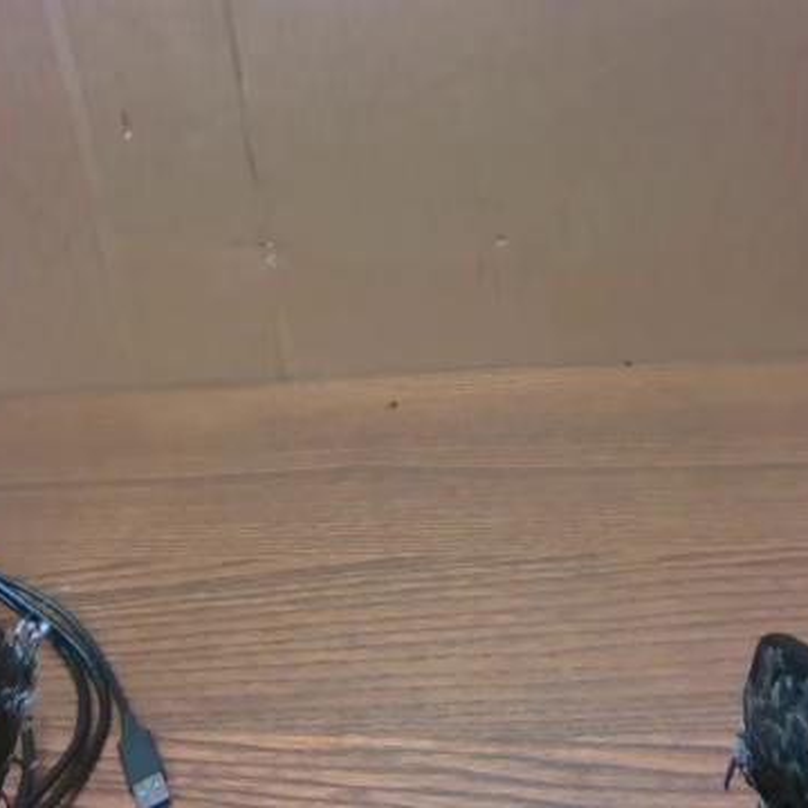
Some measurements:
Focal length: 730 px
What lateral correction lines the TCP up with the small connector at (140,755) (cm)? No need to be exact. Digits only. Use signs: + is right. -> -11
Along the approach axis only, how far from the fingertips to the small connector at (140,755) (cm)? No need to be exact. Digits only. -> 14
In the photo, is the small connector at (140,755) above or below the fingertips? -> below
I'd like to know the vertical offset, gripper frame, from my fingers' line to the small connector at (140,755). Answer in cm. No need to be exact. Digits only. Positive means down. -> 19
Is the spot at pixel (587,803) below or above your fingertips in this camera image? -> below
